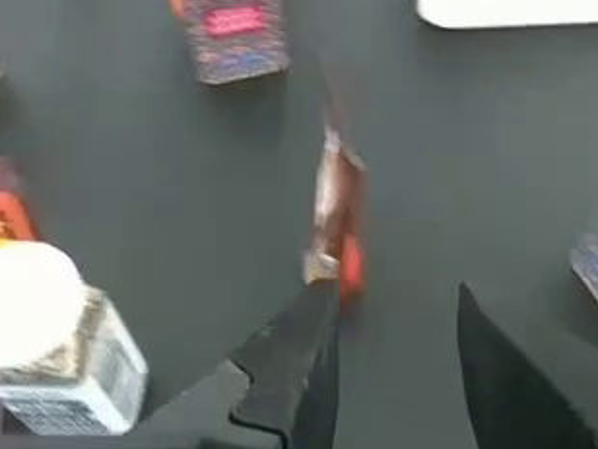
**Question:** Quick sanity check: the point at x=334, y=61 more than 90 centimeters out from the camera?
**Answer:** no

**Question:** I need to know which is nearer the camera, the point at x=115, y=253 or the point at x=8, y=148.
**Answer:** point at x=115, y=253

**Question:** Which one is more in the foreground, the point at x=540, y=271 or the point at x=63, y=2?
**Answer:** point at x=540, y=271

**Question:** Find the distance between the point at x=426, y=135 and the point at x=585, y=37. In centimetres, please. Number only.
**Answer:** 16.5

